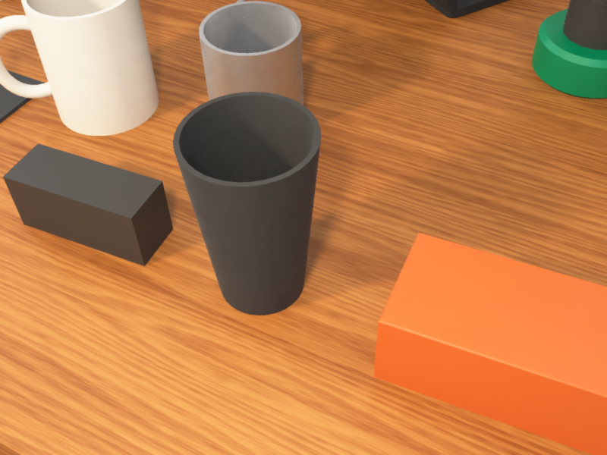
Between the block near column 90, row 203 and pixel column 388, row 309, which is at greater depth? the block near column 90, row 203
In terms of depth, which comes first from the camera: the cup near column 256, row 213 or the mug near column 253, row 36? the cup
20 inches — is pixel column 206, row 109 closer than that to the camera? yes
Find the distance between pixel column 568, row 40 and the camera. 21.9 inches
